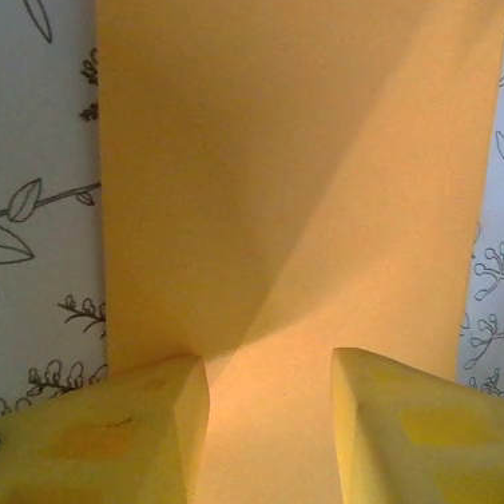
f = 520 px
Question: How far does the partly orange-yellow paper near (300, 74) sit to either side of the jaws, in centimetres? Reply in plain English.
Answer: Something like 0.6 cm right.

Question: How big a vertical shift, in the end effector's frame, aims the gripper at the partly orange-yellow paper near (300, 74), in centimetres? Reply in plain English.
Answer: 5.0 cm up.

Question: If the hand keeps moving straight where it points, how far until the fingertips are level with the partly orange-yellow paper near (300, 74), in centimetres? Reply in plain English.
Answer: About 1.9 cm.

